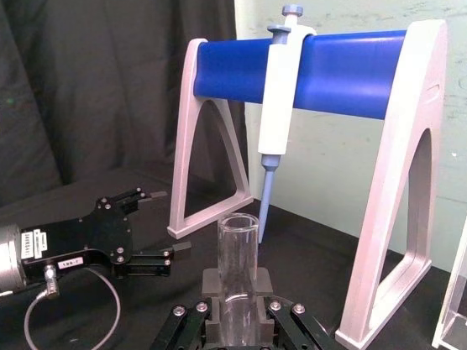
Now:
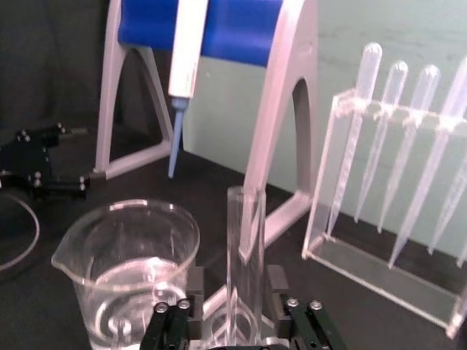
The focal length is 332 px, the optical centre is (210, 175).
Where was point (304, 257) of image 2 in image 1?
[435, 345]
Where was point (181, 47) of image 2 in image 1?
[273, 100]
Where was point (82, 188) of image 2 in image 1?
[167, 263]
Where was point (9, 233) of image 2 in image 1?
[87, 304]
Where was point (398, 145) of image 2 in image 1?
out of view
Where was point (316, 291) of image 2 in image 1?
out of view
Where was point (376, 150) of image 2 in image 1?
out of view
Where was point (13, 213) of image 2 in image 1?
[89, 279]
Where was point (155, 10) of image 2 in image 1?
[236, 61]
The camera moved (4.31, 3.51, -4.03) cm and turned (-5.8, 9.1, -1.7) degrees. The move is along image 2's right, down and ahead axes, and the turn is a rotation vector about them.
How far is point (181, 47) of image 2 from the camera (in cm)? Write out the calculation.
Same point in image 1: (273, 100)
Lens distortion: small
With the camera's turn undone = (273, 100) rotated by (5.8, -9.1, 1.7) degrees = (223, 67)
Parallax in x = 223 - 181 = 42 px
Pixels from centre = 223 - 210 = 13 px
Depth = (focal length * move right - pixels from centre * move ahead) / parallax = (332 * 4.31 - 13 * (-4.03)) / 42 = (1430.92 - (-52.39)) / 42 = 1483.31 / 42 = 35.3 cm
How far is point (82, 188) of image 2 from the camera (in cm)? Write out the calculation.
Same point in image 1: (167, 263)
Lens distortion: small
With the camera's turn undone = (167, 263) rotated by (5.8, -9.1, 1.7) degrees = (111, 228)
Parallax in y = 228 - 188 = 40 px
Pixels from centre = 228 - 175 = 53 px
Depth = (focal length * move down - pixels from centre * move ahead) / parallax = (332 * 3.51 - 53 * (-4.03)) / 40 = (1165.32 - (-213.59)) / 40 = 1378.91 / 40 = 34.5 cm
